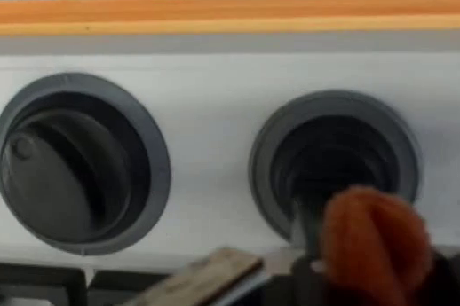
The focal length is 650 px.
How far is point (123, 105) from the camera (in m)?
0.191
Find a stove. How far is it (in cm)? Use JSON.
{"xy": [201, 143], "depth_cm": 19.2}
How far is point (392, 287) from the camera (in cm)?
12.1
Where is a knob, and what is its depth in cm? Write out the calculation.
Pixel: (339, 143)
Opposite edges: (250, 182), (408, 131)
Span in pixels = √((408 − 250)² + (182 − 131)²) = 166 px
Real span ≈ 4.7 cm
Distance from the camera = focal length × real span ÷ span in pixels = 650 × 4.7 ÷ 166 = 18.4 cm
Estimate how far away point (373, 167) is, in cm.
17.6
